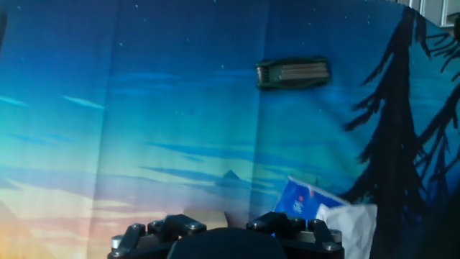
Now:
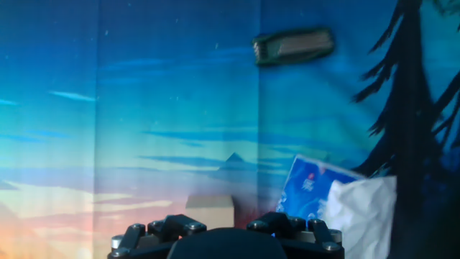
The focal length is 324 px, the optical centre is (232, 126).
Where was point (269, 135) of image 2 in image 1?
[265, 155]
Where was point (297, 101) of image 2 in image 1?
[292, 126]
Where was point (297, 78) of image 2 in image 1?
[294, 104]
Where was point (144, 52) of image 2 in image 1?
[154, 68]
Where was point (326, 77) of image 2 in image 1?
[321, 105]
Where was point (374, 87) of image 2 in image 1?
[363, 118]
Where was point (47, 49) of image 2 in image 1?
[61, 57]
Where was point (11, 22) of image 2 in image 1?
[28, 28]
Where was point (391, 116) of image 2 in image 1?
[377, 147]
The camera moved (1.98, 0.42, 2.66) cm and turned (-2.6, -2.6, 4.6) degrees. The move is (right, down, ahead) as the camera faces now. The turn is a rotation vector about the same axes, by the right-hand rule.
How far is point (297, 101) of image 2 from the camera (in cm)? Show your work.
Match in image 1: (292, 126)
Lens distortion: small
Without the rotation = (292, 126) rotated by (2.6, 2.6, -4.6) degrees = (307, 106)
Disparity in x = 307 - 297 = 10 px
Pixels from centre = 307 - 232 = 75 px
Depth = (focal length · move right - pixels from centre · move ahead) / disparity = (324 · 1.98 - 75 · 2.66) / 10 = (641.52 - 199.5) / 10 = 442.02 / 10 = 44.2 cm
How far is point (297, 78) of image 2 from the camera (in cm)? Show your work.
Match in image 1: (294, 104)
Lens distortion: small
Without the rotation = (294, 104) rotated by (2.6, 2.6, -4.6) degrees = (307, 83)
Disparity in x = 307 - 297 = 10 px
Pixels from centre = 307 - 232 = 75 px
Depth = (focal length · move right - pixels from centre · move ahead) / disparity = (324 · 1.98 - 75 · 2.66) / 10 = (641.52 - 199.5) / 10 = 442.02 / 10 = 44.2 cm
